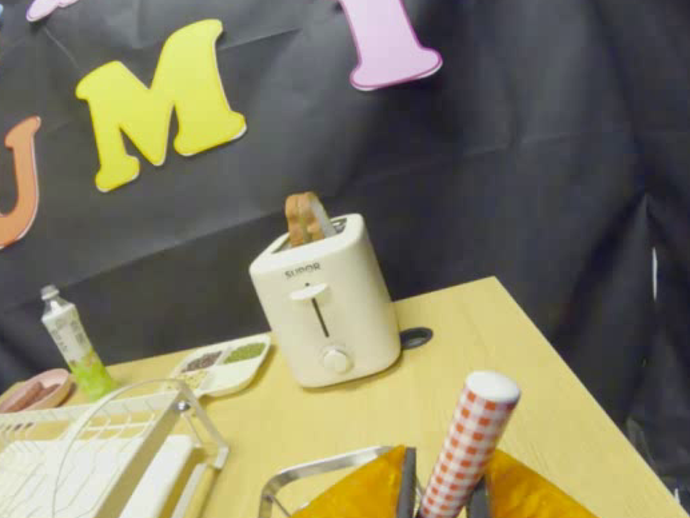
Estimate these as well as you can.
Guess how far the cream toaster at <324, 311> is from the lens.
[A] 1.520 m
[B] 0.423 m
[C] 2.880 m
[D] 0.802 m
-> [B]
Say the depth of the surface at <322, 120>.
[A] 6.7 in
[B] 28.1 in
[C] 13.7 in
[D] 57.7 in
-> [B]
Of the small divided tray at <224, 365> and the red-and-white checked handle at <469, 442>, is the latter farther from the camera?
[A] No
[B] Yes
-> [A]
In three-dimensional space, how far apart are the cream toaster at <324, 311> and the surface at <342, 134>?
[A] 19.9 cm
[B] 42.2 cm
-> [B]
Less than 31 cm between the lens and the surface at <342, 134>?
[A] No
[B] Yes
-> [A]
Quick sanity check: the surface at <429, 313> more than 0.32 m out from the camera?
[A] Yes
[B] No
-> [A]
